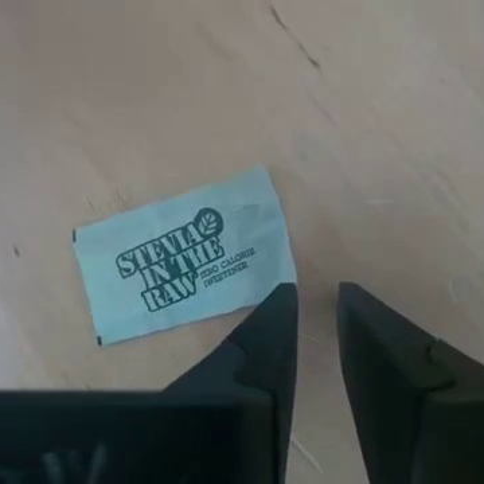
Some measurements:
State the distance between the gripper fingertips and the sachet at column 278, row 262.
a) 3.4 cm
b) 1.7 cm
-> b)
